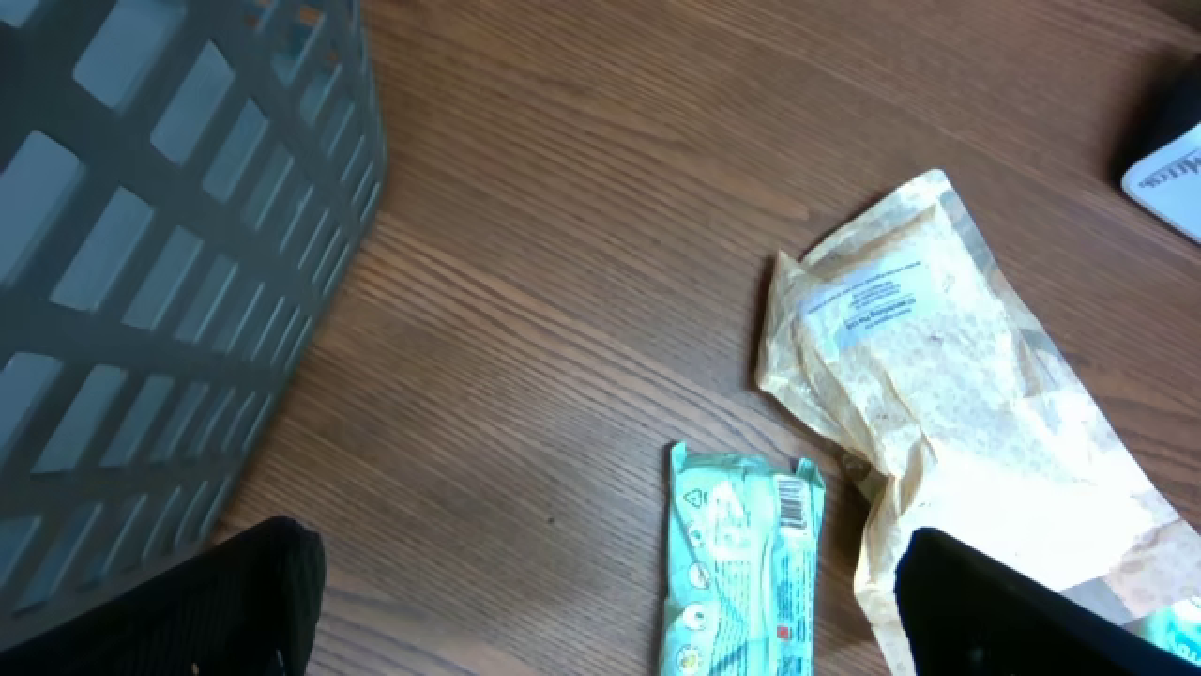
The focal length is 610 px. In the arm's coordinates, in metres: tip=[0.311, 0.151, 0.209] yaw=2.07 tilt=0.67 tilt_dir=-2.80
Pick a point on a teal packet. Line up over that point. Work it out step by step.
Teal packet: at (744, 519)
Where the gripper would land: (548, 493)
Offset right in the picture ≈ 0.093 m
Offset up in the picture ≈ -0.011 m
Picture right, in the arm's axes = (cos(yaw), sin(yaw)) = (cos(2.07), sin(2.07)) = (-0.479, 0.878)
Picture up, in the arm's axes = (-sin(yaw), cos(yaw)) = (-0.878, -0.479)
Move = offset right * picture right + offset up * picture up = 0.093 * (-0.479, 0.878) + (-0.011) * (-0.878, -0.479) = (-0.035, 0.087) m
Target = tip + move = (0.311, 0.151) + (-0.035, 0.087) = (0.276, 0.238) m
Distance to move = sqrt((-0.035)^2 + 0.087^2) = 0.094 m
Lined up to begin with (within 0.02 m)? 0.094 >= 0.02, so no
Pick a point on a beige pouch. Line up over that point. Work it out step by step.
Beige pouch: at (911, 359)
Where the gripper would land: (548, 493)
Offset right in the picture ≈ 0.169 m
Offset up in the picture ≈ 0.064 m
Picture right, in the arm's axes = (cos(yaw), sin(yaw)) = (cos(2.07), sin(2.07)) = (-0.479, 0.878)
Picture up, in the arm's axes = (-sin(yaw), cos(yaw)) = (-0.878, -0.479)
Move = offset right * picture right + offset up * picture up = 0.169 * (-0.479, 0.878) + 0.064 * (-0.878, -0.479) = (-0.137, 0.118) m
Target = tip + move = (0.311, 0.151) + (-0.137, 0.118) = (0.174, 0.269) m
Distance to move = sqrt((-0.137)^2 + 0.118^2) = 0.181 m
Lined up to begin with (within 0.02 m)? 0.181 >= 0.02, so no
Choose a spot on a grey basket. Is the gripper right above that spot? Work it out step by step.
Grey basket: at (194, 132)
Where the gripper would land: (548, 493)
Offset right in the picture ≈ -0.090 m
Offset up in the picture ≈ 0.088 m
Picture right, in the arm's axes = (cos(yaw), sin(yaw)) = (cos(2.07), sin(2.07)) = (-0.479, 0.878)
Picture up, in the arm's axes = (-sin(yaw), cos(yaw)) = (-0.878, -0.479)
Move = offset right * picture right + offset up * picture up = -0.090 * (-0.479, 0.878) + 0.088 * (-0.878, -0.479) = (-0.034, -0.121) m
Target = tip + move = (0.311, 0.151) + (-0.034, -0.121) = (0.277, 0.030) m
Distance to move = sqrt((-0.034)^2 + (-0.121)^2) = 0.126 m
Lined up (within 0.02 m)? 0.126 >= 0.02, so no
